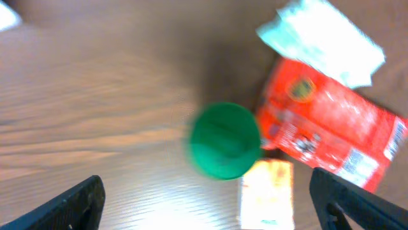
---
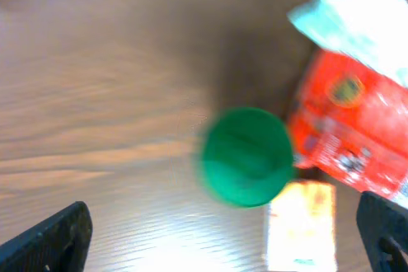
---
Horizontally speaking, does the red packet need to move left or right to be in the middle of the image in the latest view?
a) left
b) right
a

